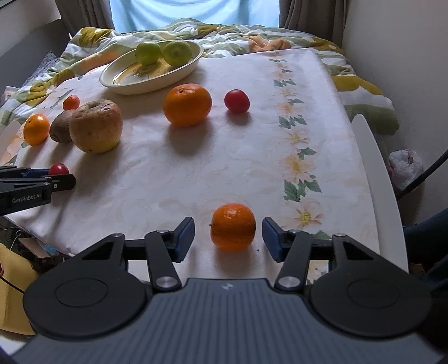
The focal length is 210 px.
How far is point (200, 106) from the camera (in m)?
0.224
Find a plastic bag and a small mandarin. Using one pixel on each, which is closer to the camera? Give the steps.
Plastic bag: at (406, 168), depth ≈ 50.3 cm
Small mandarin: at (233, 227), depth ≈ 12.6 cm
Comparison: 12.6 < 50.3
Closer: small mandarin
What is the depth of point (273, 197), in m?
0.186
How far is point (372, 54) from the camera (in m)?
0.717
